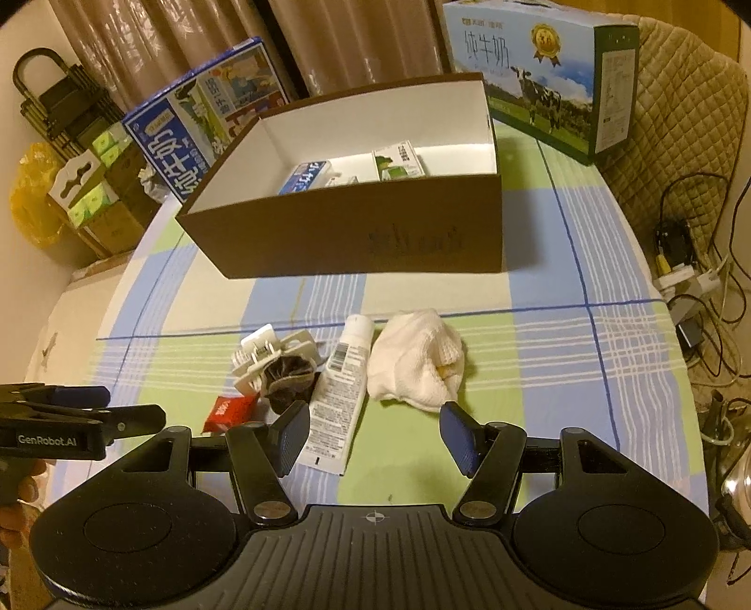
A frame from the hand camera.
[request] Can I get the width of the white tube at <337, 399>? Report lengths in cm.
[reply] Approximately 4.2 centimetres.
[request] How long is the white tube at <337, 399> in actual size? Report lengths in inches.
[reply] Probably 5.5 inches.
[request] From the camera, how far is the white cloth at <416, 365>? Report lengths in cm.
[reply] Estimated at 24.5 centimetres.
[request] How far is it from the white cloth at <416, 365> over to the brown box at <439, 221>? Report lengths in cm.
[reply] Roughly 12.7 centimetres in a straight line.
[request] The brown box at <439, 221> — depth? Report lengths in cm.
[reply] Its depth is about 28.7 centimetres.
